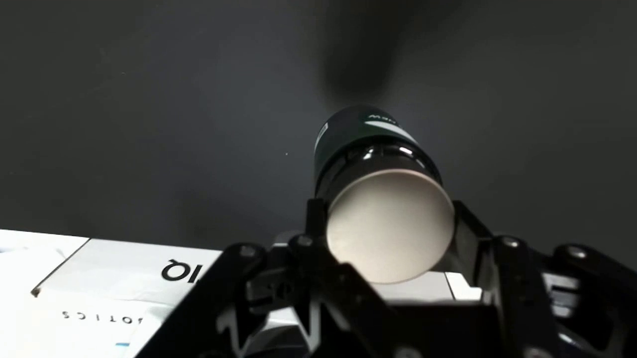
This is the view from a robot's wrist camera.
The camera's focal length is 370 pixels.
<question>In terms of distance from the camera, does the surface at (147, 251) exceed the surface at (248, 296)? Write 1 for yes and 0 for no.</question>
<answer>1</answer>
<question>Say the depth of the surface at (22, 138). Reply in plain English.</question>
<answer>0.374 metres or so.</answer>
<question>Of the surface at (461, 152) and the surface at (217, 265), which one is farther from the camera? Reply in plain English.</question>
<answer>The surface at (461, 152), by depth.</answer>
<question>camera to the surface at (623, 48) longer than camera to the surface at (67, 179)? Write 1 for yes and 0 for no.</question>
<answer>0</answer>
